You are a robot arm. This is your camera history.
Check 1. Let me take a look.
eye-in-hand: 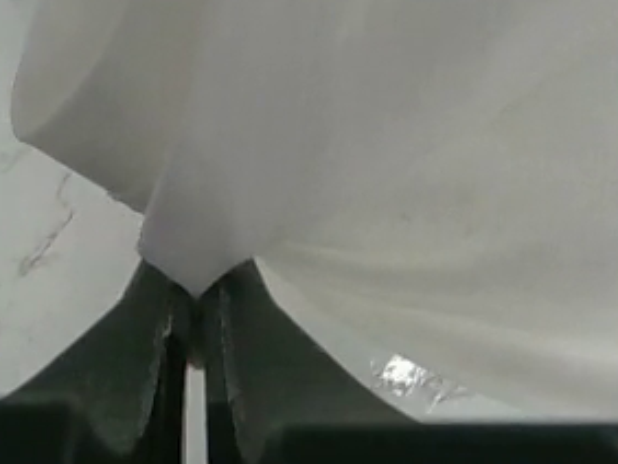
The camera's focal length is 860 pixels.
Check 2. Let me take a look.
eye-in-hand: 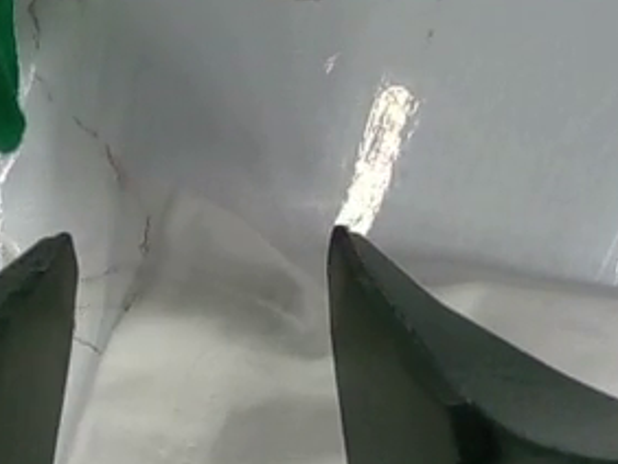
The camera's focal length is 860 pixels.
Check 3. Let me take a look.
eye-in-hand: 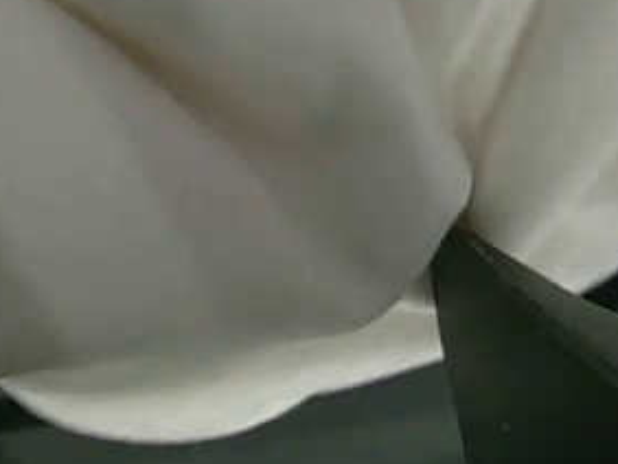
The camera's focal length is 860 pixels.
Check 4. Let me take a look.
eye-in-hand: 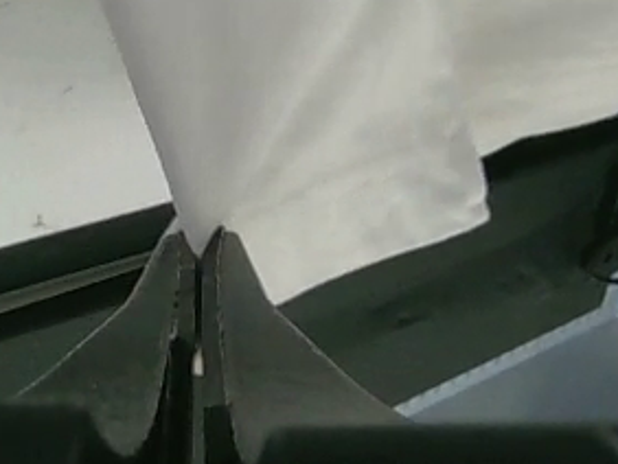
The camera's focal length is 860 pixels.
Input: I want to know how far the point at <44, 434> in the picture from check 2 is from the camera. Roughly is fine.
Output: It's about 118 millimetres away.
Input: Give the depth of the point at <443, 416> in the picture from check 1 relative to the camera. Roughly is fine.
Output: It's roughly 254 millimetres from the lens.
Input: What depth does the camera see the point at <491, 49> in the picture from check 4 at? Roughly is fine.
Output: Depth: 256 millimetres.
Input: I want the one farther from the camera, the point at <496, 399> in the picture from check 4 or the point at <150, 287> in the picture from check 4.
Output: The point at <496, 399> in the picture from check 4 lies farther out.
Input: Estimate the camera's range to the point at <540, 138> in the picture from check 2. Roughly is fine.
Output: I'd estimate 169 millimetres.
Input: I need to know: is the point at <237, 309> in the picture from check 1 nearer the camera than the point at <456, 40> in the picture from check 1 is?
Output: yes
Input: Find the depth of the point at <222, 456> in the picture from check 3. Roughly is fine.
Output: 245 millimetres.
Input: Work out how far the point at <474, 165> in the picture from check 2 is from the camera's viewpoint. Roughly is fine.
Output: I'd estimate 170 millimetres.
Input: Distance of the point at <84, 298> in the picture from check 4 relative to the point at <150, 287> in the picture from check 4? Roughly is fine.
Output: 168 millimetres
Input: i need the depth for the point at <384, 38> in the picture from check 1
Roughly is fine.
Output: Roughly 191 millimetres.
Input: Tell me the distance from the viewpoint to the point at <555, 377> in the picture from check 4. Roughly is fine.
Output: It's 535 millimetres away.
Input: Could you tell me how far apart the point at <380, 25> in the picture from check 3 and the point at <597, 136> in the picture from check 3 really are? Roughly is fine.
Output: Roughly 45 millimetres.
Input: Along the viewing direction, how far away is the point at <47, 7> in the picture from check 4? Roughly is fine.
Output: The camera is 211 millimetres from the point at <47, 7> in the picture from check 4.
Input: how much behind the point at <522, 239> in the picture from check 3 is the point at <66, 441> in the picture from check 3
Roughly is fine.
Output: By about 68 millimetres.
